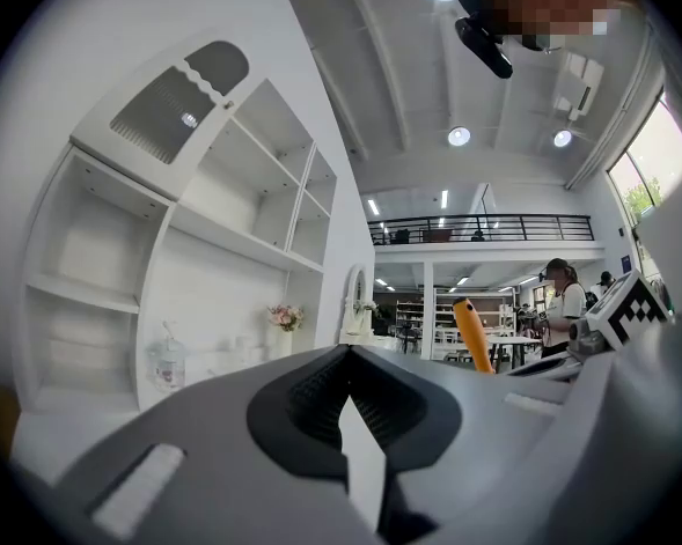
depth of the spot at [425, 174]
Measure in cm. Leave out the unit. 424.0
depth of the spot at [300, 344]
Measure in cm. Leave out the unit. 84.2
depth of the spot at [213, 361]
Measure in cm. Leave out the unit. 56.9
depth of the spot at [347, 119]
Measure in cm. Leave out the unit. 362.6
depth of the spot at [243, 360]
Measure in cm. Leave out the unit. 57.5
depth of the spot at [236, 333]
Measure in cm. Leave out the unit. 69.2
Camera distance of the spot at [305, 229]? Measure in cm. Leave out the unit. 98.8
